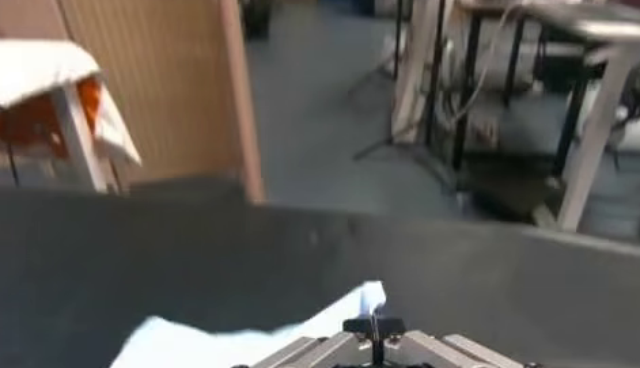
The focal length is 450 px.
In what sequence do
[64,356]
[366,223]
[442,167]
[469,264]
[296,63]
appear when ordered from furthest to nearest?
1. [296,63]
2. [442,167]
3. [366,223]
4. [469,264]
5. [64,356]

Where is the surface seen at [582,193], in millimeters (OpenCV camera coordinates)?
(880, 31, 1436)

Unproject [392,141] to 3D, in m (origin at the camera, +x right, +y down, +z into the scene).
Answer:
(0.431, -0.246, 2.651)

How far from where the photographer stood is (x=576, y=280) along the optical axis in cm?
32.4

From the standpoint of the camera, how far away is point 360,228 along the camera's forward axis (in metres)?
0.396

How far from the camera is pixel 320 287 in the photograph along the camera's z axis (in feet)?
1.085

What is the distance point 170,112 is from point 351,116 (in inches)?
59.85

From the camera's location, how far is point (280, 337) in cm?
28.6

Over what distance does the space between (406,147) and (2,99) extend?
203.6 cm

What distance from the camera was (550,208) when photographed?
1893 millimetres

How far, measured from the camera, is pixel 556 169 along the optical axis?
6.860 ft

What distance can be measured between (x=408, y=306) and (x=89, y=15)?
1.643m

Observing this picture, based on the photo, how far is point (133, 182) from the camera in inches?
73.45

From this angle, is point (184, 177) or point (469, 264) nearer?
point (469, 264)

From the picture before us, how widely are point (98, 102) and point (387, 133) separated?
1961mm

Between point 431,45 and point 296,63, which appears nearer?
point 431,45

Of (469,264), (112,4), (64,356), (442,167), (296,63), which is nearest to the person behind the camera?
(64,356)

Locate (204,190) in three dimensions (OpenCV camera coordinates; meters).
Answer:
(-0.472, 0.031, 1.880)

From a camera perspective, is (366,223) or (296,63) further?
(296,63)

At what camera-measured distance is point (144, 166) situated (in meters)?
1.846

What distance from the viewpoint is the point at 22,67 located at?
957 mm

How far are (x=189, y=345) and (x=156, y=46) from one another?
1.608 metres

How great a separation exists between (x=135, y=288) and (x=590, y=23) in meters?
1.358
